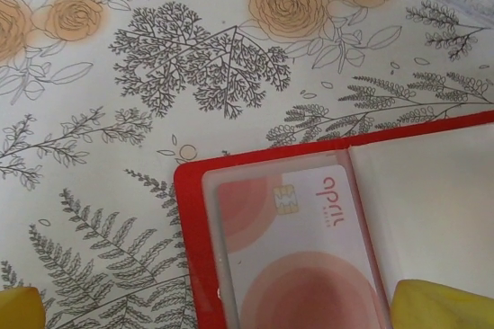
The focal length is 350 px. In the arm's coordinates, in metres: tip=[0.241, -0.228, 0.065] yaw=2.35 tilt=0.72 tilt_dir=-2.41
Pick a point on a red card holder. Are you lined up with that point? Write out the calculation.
Red card holder: at (189, 253)
Spot straight below the gripper: (212, 291)
Gap right in the picture ≈ -0.009 m
Gap up in the picture ≈ 0.014 m
Picture right, in the arm's axes = (cos(yaw), sin(yaw)) = (cos(2.35), sin(2.35)) = (-0.703, 0.711)
Picture up, in the arm's axes = (-sin(yaw), cos(yaw)) = (-0.711, -0.703)
Move = gap right · picture right + gap up · picture up = -0.009 · (-0.703, 0.711) + 0.014 · (-0.711, -0.703) = (-0.004, -0.016) m
Goal = tip + move = (0.241, -0.228) + (-0.004, -0.016) = (0.237, -0.244) m
Length of the move = √((-0.004)² + (-0.016)²) = 0.016 m
Lined up (within 0.02 m)? 0.016 < 0.02, so yes
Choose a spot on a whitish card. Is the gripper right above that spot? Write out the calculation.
Whitish card: at (306, 262)
Spot straight below the gripper: (212, 291)
Gap right in the picture ≈ 0.037 m
Gap up in the picture ≈ 0.010 m
Picture right, in the arm's axes = (cos(yaw), sin(yaw)) = (cos(2.35), sin(2.35)) = (-0.703, 0.711)
Picture up, in the arm's axes = (-sin(yaw), cos(yaw)) = (-0.711, -0.703)
Move = gap right · picture right + gap up · picture up = 0.037 · (-0.703, 0.711) + 0.010 · (-0.711, -0.703) = (-0.033, 0.019) m
Goal = tip + move = (0.241, -0.228) + (-0.033, 0.019) = (0.208, -0.209) m
Length of the move = √((-0.033)² + 0.019²) = 0.038 m
Lined up (within 0.02 m)? 0.038 ≥ 0.02, so no
